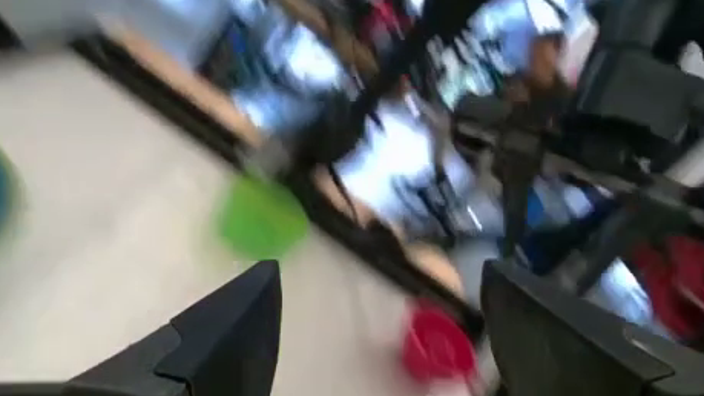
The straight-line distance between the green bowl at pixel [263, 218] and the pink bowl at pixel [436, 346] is 294mm.
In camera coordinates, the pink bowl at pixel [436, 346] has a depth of 684mm.
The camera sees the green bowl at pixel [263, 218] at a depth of 657mm.
